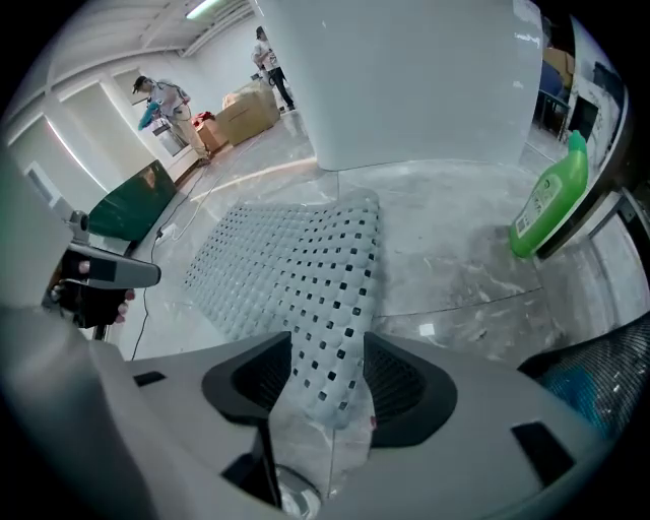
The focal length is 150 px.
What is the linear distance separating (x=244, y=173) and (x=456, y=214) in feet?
3.05

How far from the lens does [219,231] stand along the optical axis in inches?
18.58

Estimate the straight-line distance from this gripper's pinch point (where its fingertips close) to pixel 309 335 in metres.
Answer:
0.12

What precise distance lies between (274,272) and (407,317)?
10.00 inches

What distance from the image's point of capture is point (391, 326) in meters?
0.20

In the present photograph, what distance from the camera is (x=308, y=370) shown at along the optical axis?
173 mm

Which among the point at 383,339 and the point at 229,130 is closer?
the point at 383,339

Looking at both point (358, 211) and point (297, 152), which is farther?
point (297, 152)

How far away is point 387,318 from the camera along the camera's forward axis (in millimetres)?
210

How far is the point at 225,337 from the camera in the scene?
0.869 feet

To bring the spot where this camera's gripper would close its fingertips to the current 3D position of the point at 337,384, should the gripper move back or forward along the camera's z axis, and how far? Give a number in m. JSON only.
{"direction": "forward", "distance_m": 0.043}

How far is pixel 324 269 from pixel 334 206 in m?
0.17

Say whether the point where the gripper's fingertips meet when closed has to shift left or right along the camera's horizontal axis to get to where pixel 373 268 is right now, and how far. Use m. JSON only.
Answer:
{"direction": "right", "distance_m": 0.079}

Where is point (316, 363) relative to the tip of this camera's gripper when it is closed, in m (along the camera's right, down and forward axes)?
(-0.002, 0.078, 0.066)

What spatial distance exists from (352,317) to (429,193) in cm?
33.0

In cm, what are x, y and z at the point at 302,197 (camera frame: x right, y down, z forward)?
(-6.2, -17.8, 41.8)

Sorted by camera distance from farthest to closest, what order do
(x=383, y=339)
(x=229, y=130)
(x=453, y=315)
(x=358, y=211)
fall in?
(x=229, y=130) > (x=358, y=211) > (x=453, y=315) > (x=383, y=339)

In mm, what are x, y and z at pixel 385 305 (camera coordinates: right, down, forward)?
(94, 70, 220)

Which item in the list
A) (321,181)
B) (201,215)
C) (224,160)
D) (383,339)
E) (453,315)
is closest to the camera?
(383,339)

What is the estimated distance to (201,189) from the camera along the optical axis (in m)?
0.91

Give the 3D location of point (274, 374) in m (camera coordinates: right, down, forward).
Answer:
(-0.032, 0.075, 0.084)

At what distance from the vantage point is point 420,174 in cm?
33.9

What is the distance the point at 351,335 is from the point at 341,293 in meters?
0.06

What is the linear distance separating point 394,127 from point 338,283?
42.1 centimetres

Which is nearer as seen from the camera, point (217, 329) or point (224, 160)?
point (217, 329)

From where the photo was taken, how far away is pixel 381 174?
37.7 cm

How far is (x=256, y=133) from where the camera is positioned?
1.41 metres
